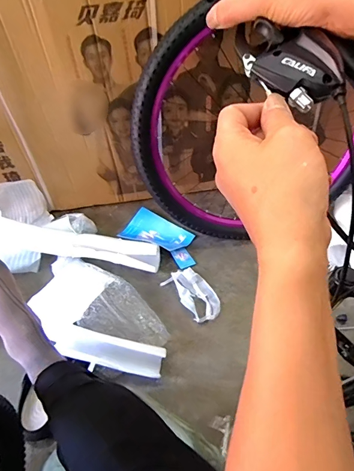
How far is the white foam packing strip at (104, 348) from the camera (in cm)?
85.8
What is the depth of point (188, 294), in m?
0.992
